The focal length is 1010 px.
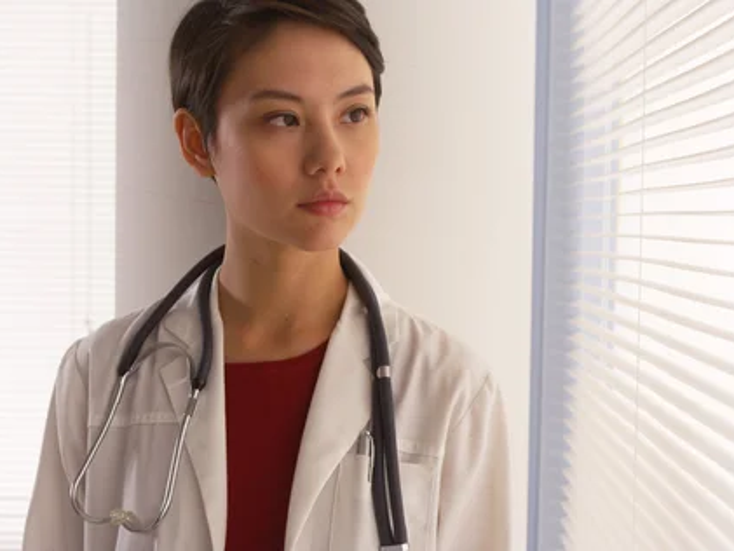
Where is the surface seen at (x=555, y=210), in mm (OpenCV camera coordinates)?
(298, -103, 1589)

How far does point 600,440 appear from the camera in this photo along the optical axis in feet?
4.59

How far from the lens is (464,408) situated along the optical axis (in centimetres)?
124

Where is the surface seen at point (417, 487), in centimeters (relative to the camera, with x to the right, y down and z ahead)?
(6, 25, 121)

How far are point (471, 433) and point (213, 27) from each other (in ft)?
1.91

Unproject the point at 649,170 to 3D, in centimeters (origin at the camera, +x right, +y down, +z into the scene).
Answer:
(33, -12, 118)

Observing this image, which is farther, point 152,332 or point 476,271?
point 476,271

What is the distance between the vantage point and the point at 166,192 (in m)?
1.68

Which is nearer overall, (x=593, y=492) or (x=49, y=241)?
(x=593, y=492)

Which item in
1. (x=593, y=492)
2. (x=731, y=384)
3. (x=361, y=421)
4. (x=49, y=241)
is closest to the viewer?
(x=731, y=384)

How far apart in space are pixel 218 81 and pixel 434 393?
18.0 inches

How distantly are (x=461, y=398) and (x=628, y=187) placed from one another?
0.41m

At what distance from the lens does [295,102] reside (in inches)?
45.7

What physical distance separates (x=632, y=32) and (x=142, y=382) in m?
0.75

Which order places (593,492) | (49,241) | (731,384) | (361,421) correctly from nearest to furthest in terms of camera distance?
(731,384)
(361,421)
(593,492)
(49,241)

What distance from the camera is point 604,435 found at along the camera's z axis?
138cm

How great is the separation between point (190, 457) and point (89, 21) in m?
1.63

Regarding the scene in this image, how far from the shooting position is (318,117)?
45.7 inches

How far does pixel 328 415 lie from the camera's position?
3.91 ft

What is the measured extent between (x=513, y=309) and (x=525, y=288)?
0.13 feet

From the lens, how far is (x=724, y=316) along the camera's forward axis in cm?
101

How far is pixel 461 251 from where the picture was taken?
1.61 m

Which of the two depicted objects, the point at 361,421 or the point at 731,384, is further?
the point at 361,421
